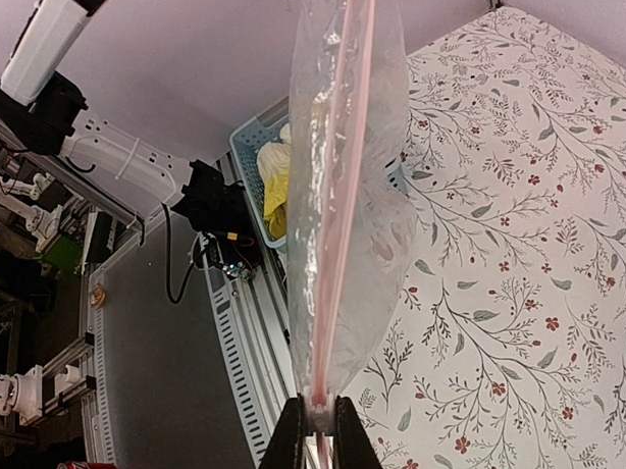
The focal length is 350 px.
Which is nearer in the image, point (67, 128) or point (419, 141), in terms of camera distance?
point (67, 128)

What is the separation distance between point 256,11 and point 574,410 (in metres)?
0.76

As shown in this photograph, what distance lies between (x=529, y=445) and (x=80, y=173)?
89.2 centimetres

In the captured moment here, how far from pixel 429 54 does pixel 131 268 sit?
0.80 metres

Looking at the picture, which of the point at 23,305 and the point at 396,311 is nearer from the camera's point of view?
the point at 396,311

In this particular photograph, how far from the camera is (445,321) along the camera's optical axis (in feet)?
1.27

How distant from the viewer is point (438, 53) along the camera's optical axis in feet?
1.98

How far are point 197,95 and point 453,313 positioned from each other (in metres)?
0.59

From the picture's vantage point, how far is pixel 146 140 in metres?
0.65

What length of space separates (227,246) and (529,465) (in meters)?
0.53

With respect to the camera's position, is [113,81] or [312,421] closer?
[312,421]

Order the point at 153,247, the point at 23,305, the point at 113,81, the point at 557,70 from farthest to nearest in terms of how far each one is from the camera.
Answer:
1. the point at 23,305
2. the point at 153,247
3. the point at 113,81
4. the point at 557,70

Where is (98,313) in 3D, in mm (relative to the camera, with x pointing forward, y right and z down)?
(717, -519, 191)

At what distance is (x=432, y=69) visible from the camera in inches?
23.25

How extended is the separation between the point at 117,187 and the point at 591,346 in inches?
34.60

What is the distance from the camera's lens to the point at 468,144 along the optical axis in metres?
0.48

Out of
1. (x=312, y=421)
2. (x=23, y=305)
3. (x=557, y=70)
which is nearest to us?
(x=312, y=421)

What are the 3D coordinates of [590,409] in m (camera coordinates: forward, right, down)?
(0.257, 0.298, 0.189)

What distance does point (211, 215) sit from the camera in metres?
0.52

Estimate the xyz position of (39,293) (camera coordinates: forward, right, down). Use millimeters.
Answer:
(2535, -2573, 554)

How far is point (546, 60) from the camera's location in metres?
0.48

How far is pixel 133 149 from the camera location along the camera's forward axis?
427mm

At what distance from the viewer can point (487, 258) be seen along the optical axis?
39.6cm
